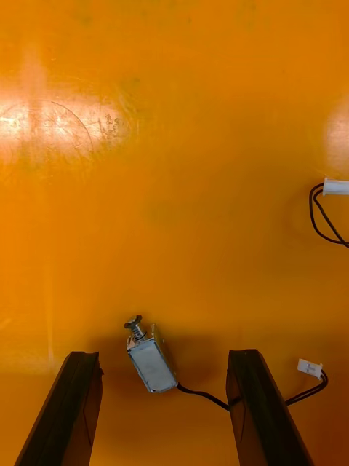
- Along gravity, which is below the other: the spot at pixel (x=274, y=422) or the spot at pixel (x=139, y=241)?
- the spot at pixel (x=139, y=241)
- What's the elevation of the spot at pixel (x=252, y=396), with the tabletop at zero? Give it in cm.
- 2.9cm
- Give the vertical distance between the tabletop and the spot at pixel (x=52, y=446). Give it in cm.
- 4.0cm
